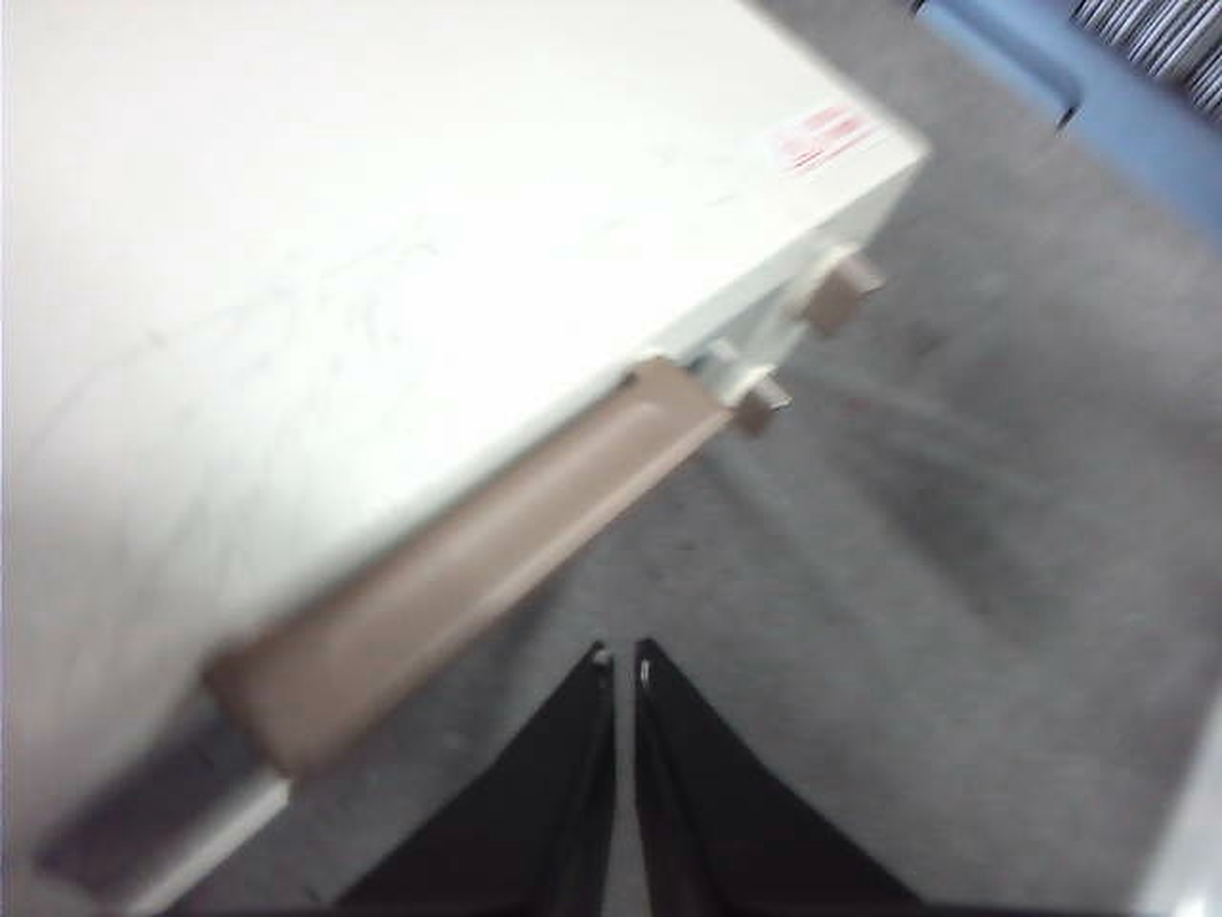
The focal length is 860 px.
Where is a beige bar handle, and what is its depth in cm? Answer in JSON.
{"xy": [319, 677], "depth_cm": 16.5}
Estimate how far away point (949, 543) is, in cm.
49.0
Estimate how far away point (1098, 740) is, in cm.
44.7
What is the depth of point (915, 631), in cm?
45.1
